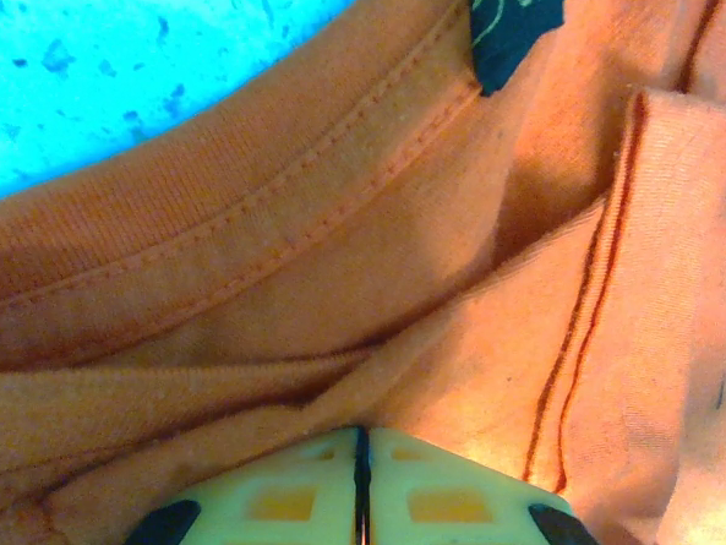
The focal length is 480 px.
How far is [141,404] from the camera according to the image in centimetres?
6.3

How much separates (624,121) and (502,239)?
31mm

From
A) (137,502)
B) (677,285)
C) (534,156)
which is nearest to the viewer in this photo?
(137,502)

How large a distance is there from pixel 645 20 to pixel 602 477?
0.10m

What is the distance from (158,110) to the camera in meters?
0.06

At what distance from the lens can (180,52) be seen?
0.201 feet

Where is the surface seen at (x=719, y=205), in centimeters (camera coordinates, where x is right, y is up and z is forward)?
(8.1, 1.5, 10.8)

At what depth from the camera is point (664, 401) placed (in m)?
0.12

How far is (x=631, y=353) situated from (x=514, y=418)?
3.2cm

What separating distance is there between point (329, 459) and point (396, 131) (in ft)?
0.17

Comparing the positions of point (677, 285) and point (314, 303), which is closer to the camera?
point (314, 303)

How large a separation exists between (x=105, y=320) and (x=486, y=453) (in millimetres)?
79

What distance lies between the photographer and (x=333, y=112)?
0.07m

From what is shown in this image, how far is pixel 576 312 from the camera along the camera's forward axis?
9.6 cm

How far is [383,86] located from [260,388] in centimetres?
4.8

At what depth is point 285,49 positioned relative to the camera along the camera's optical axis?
6.7 cm

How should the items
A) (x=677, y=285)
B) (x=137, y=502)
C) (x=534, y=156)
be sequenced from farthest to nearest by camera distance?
1. (x=677, y=285)
2. (x=534, y=156)
3. (x=137, y=502)

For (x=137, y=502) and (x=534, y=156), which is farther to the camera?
(x=534, y=156)

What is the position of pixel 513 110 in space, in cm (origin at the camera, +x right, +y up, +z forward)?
(2.5, 2.7, 7.9)

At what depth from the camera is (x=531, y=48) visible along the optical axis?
0.08 m

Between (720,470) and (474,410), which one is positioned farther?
(720,470)

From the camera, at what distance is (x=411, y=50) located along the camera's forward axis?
0.227 ft

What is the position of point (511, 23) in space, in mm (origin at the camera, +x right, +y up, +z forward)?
(21, 36, 69)
